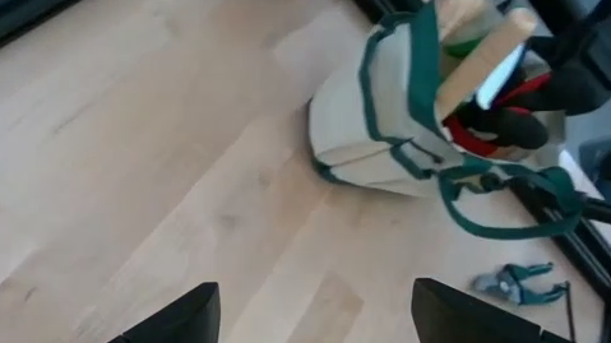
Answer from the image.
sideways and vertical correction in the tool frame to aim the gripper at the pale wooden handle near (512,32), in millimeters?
Right: 120 millimeters, up: 77 millimeters.
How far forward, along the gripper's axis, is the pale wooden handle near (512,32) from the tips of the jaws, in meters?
Approximately 0.154 meters.
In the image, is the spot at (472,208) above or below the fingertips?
Above.
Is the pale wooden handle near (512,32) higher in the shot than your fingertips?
Yes.
